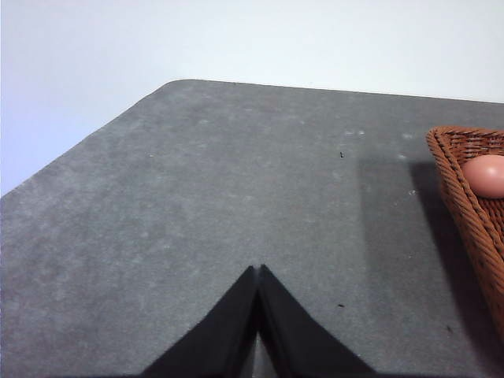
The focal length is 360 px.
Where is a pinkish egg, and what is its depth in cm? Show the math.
Position in the image: (483, 171)
Opposite edges: (483, 155), (483, 196)
Apparent span = 196 − 155 = 41 px
Physical span ≈ 4.2 cm
Distance = focal length × physical span / apparent span = 360 × 4.2 / 41 = 36.9 cm
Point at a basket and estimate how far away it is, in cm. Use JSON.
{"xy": [478, 216], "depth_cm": 25.8}
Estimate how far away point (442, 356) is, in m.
0.23
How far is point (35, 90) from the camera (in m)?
0.81
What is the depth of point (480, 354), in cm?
23.6
